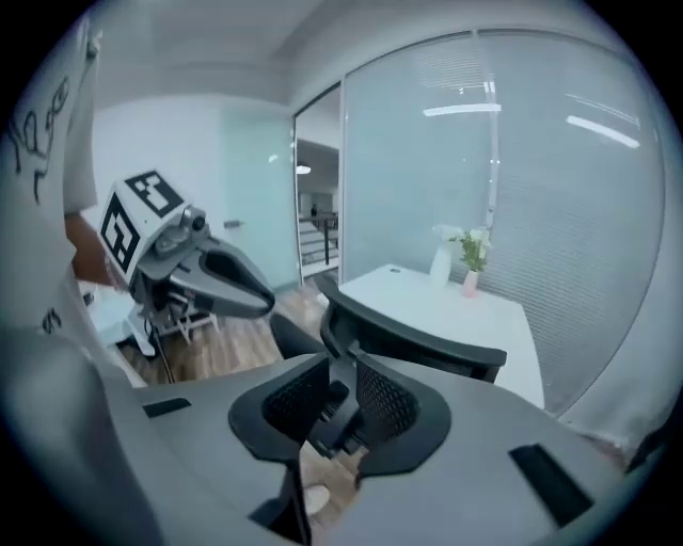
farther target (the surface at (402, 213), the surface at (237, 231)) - the surface at (237, 231)
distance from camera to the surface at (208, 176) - 1.156 m
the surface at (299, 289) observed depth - 2.178 m
